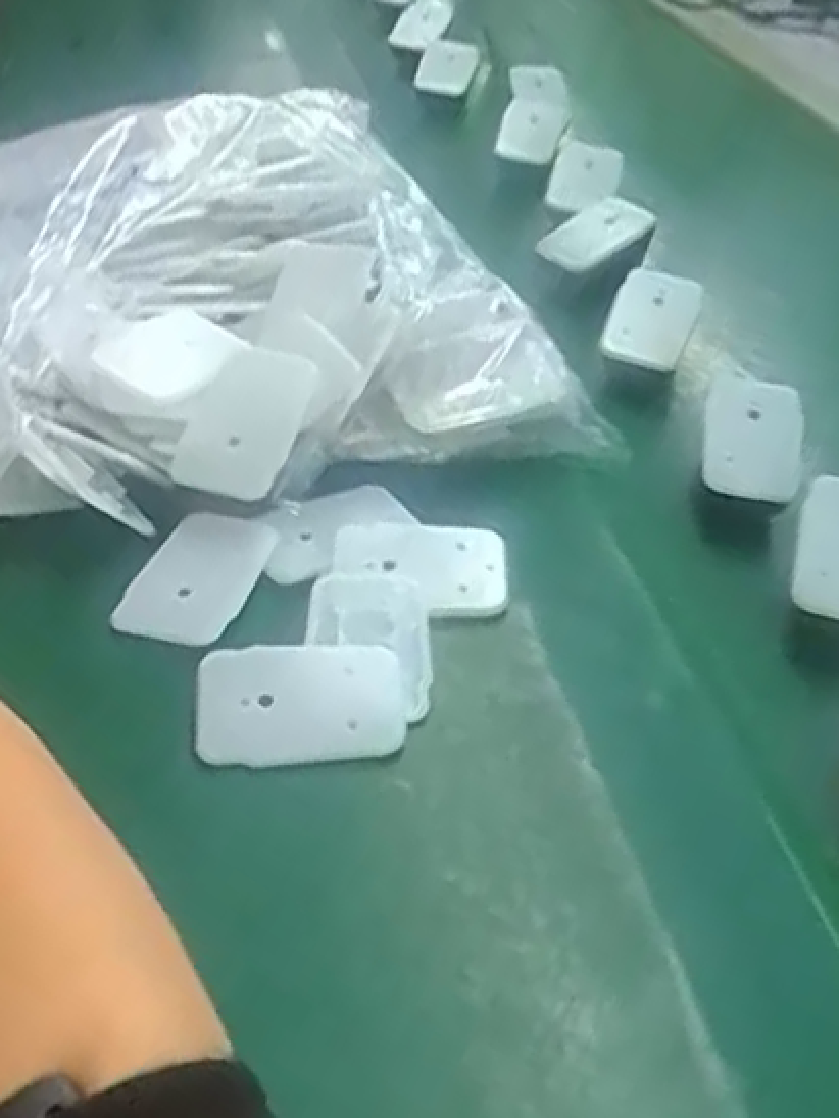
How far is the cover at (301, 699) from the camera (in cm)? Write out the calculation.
Opposite edges: (195, 707), (406, 706)
Real size ≈ 7.2 cm
Apparent size = √((406 − 195)² + (707 − 706)²) = 211 px
Focal length ≈ 1180 px
Depth = focal length × real size / apparent size = 1180 × 7.2 / 211 = 40.3 cm
